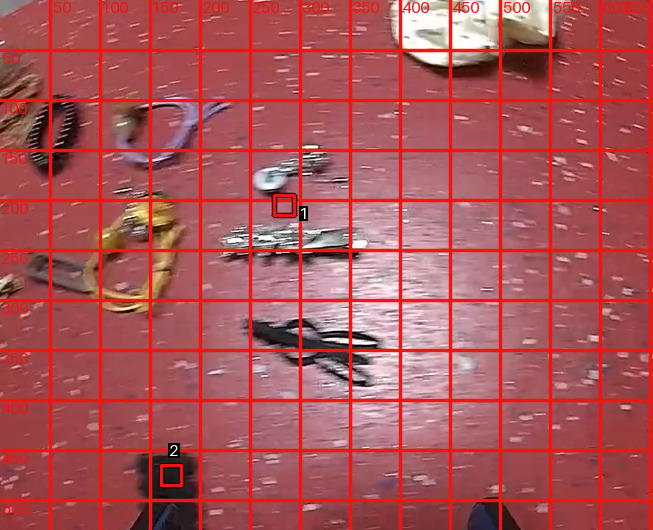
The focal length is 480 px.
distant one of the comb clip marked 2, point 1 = Point 1.
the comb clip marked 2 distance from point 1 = 0.130 metres.
